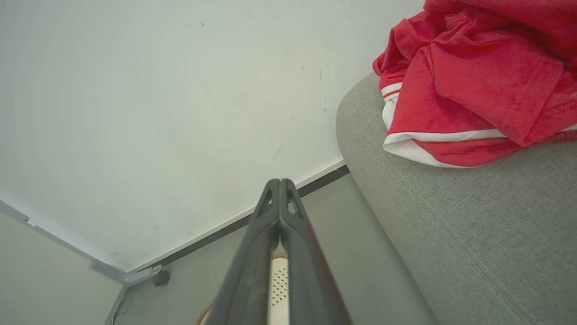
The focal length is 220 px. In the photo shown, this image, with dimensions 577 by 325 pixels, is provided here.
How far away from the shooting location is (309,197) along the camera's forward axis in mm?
779

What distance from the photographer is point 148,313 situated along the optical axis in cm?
83.1

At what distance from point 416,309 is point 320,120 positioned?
0.499 meters

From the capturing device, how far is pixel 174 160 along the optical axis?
0.686 meters

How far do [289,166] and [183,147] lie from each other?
0.328m

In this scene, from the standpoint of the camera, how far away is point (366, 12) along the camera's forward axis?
19.28 inches

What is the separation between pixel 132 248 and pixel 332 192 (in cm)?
85.0

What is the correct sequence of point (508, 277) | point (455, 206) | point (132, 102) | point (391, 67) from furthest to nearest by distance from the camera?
point (132, 102) > point (391, 67) > point (455, 206) > point (508, 277)

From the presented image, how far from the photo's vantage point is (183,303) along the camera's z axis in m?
0.779

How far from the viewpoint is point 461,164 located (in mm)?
192

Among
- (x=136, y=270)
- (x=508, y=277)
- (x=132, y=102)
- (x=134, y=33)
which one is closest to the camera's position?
(x=508, y=277)

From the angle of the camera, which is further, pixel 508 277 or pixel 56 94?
pixel 56 94

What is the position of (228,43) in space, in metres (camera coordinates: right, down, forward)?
(-0.140, -0.320, 0.514)

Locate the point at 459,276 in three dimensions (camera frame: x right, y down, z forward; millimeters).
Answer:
(142, 80, 178)

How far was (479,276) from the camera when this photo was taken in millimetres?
161

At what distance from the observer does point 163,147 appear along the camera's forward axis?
660 mm

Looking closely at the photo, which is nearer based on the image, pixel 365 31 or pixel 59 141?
pixel 365 31

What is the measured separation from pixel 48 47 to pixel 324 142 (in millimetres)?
733

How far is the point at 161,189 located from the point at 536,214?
0.853m

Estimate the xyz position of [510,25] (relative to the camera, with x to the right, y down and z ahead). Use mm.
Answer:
(182, -126, 168)

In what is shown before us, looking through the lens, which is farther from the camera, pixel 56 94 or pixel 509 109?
pixel 56 94

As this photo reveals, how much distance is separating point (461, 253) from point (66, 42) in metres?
0.822

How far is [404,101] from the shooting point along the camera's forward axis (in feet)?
0.742
